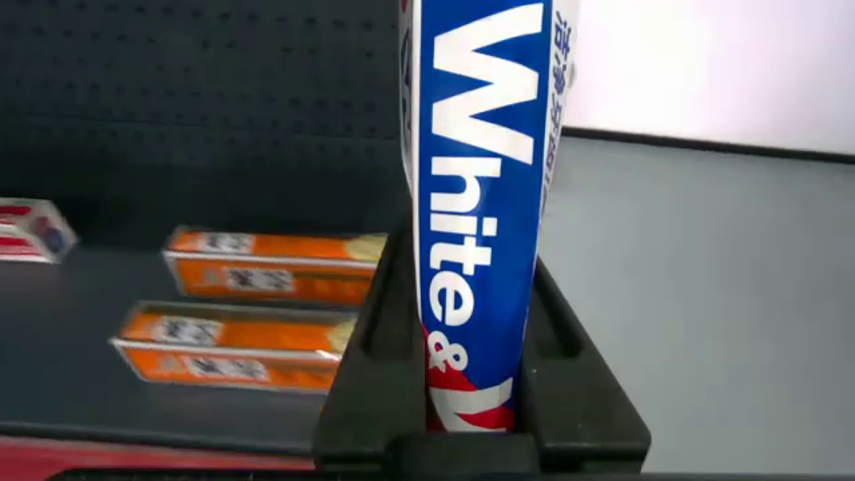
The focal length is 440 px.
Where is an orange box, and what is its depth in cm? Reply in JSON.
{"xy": [247, 266], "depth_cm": 31.1}
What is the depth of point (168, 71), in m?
0.391
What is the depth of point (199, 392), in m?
0.282
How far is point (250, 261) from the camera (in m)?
0.309
